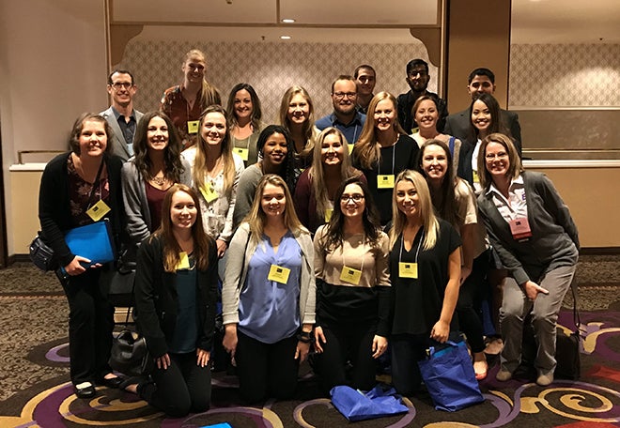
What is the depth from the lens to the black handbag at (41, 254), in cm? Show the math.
Opposite edges: (33, 239), (54, 270)
Real size across the view ~ 18.3 cm
Size in pixels = sqrt((54 - 33)**2 + (270 - 239)**2) = 37 px
Focal length ~ 600 px
Depth = focal length * real size / size in pixels = 600 * 18.3 / 37 = 296.8 cm
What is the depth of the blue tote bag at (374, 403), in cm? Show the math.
Opposite edges: (331, 403), (404, 403)
Real size across the view ~ 33.9 cm
Size in pixels = 404 - 331 = 73 px
Depth = focal length * real size / size in pixels = 600 * 33.9 / 73 = 278.6 cm
